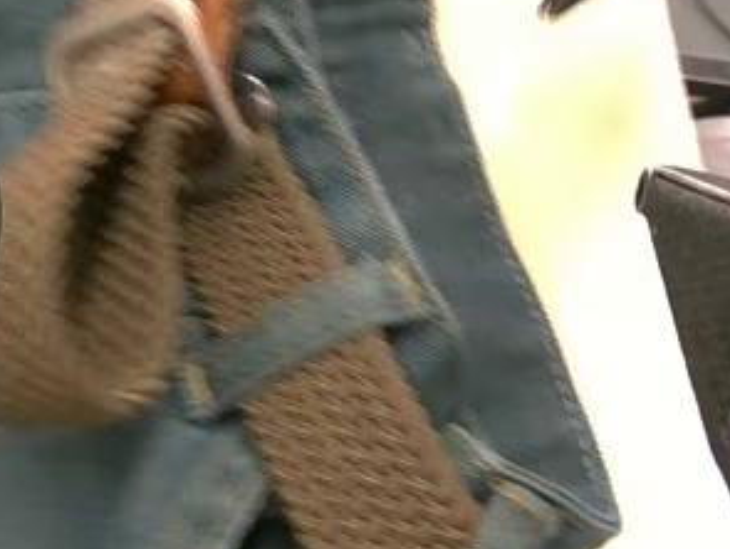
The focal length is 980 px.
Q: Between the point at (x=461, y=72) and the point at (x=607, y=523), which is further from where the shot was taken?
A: the point at (x=461, y=72)
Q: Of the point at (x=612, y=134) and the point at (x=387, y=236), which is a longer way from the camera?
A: the point at (x=612, y=134)
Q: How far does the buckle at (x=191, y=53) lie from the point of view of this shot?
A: 19.7cm
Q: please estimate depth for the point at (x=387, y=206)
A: 23.1cm
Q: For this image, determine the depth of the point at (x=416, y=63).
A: 25.5cm
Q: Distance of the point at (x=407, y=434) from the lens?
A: 20.5cm
